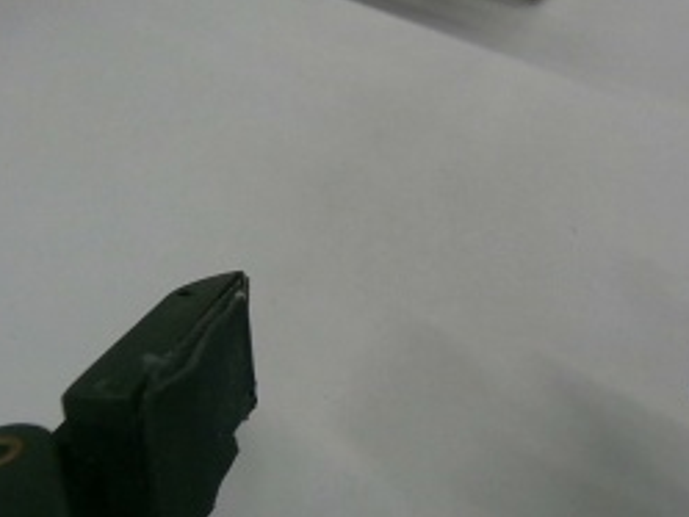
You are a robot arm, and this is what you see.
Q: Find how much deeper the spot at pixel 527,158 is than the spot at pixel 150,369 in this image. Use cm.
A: around 8.5 cm
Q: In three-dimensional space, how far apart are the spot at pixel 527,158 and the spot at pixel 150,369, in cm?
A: around 11.6 cm
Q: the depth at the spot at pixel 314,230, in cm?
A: around 15.2 cm
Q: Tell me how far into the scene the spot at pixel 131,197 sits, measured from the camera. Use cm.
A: around 16.5 cm
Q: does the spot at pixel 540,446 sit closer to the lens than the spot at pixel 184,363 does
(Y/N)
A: N
